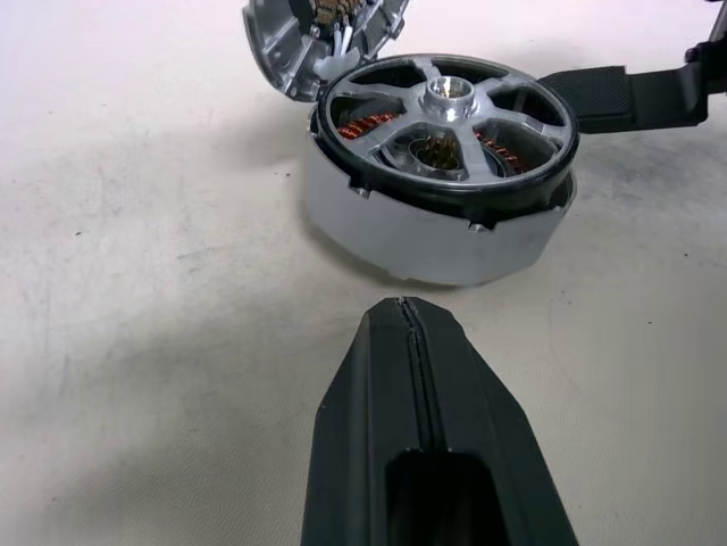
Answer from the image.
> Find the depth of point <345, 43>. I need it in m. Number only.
0.157
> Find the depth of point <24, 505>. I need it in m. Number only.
0.101
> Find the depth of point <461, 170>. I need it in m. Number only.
0.123
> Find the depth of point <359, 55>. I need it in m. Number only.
0.163
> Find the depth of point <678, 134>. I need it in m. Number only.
0.216
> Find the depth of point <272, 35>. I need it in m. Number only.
0.133
